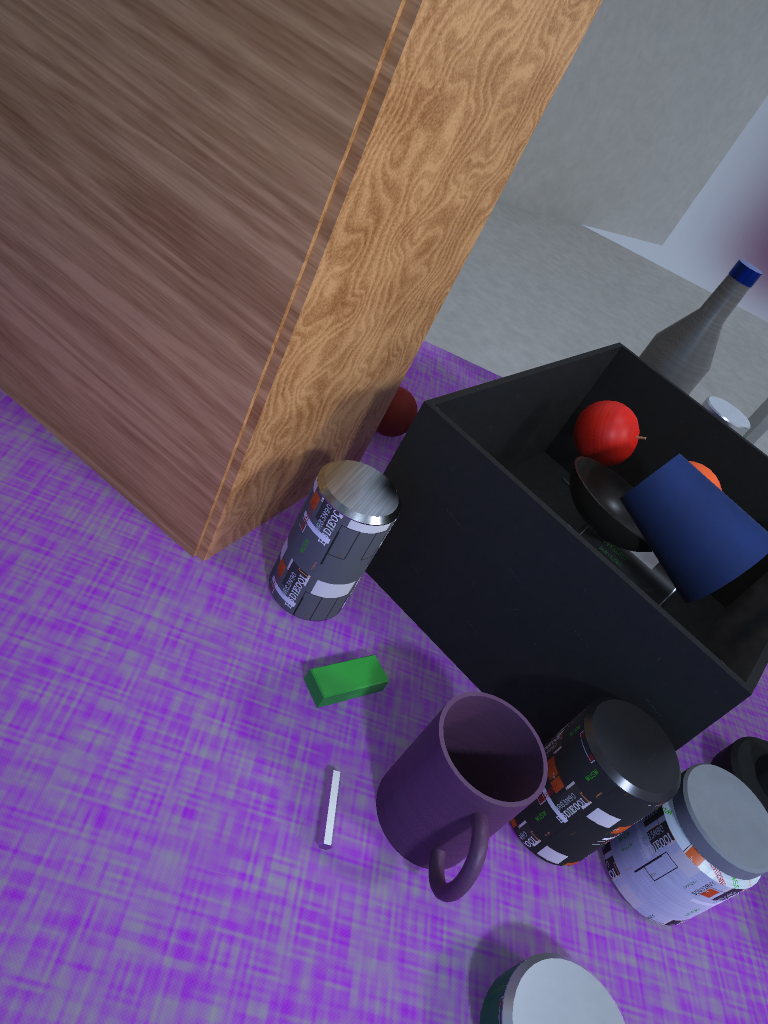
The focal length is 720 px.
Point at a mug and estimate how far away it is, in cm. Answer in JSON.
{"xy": [449, 806], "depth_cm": 42.4}
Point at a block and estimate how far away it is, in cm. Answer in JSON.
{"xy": [345, 680], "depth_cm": 52.7}
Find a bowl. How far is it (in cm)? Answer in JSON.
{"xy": [608, 497], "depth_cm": 73.9}
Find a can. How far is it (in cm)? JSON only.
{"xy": [598, 782], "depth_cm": 45.0}
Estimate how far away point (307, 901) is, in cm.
42.2
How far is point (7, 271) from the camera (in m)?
0.547
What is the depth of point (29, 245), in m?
0.523
